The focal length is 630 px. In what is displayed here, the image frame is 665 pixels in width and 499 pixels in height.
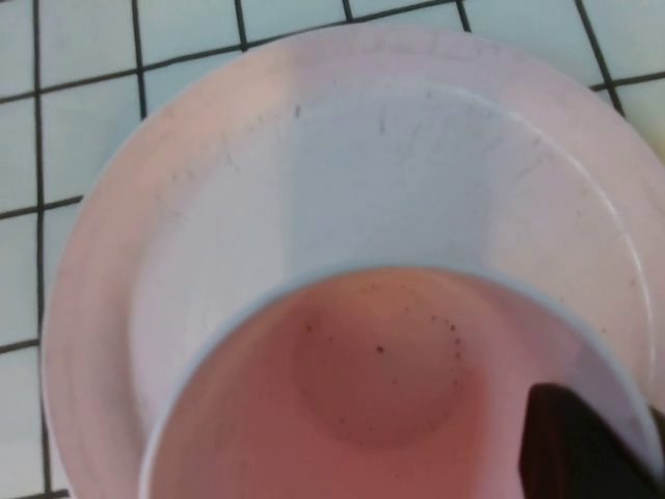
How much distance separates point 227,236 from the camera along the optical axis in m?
0.212

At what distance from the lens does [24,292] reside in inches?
8.87

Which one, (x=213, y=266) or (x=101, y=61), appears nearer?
(x=213, y=266)

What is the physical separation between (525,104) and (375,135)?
0.162 feet

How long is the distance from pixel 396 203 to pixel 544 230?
4.7 cm

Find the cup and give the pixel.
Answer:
(374, 363)

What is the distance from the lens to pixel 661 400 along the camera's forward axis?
7.20 inches

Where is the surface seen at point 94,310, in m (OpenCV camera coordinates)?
(-0.076, 0.018, 0.208)

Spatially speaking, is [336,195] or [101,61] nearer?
[336,195]

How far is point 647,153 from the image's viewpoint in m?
0.198

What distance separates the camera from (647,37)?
0.721ft

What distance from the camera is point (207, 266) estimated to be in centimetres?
21.0

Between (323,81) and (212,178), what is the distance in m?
0.051

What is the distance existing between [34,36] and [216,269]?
13.4 centimetres

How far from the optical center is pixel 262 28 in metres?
0.242

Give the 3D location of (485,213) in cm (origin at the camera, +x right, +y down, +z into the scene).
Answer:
(5.2, -1.4, 20.2)

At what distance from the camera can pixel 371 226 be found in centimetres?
20.6

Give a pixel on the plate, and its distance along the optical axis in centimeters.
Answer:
(207, 187), 21.7 centimeters
